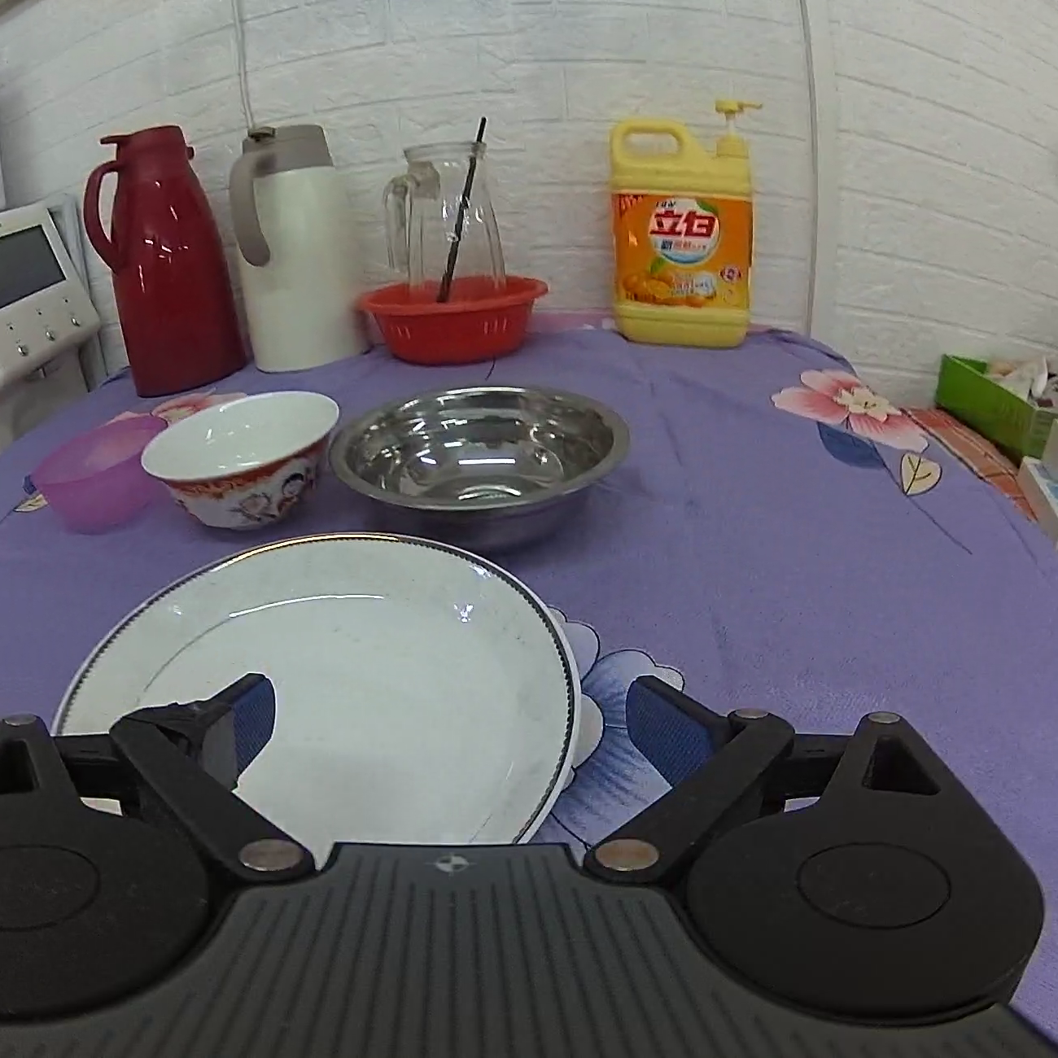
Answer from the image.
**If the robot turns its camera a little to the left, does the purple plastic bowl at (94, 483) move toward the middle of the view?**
yes

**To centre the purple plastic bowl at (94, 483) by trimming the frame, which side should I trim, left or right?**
right

